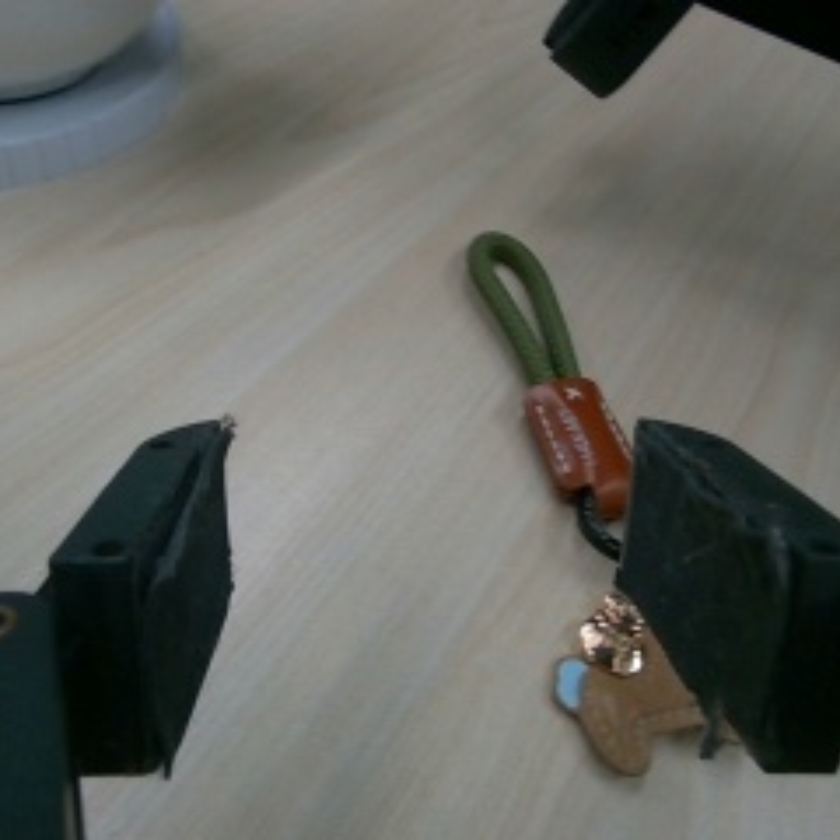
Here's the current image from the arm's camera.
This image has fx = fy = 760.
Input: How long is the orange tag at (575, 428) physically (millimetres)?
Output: Approximately 41 millimetres.
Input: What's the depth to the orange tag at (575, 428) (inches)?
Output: Roughly 7.9 inches.
